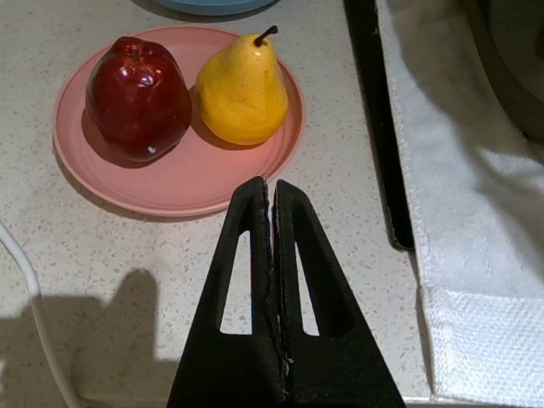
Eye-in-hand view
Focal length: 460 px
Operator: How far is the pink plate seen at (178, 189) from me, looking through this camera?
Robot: 331 millimeters
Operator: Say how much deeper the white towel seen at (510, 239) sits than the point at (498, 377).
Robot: 51 millimeters
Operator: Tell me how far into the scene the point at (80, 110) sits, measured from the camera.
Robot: 348 millimeters
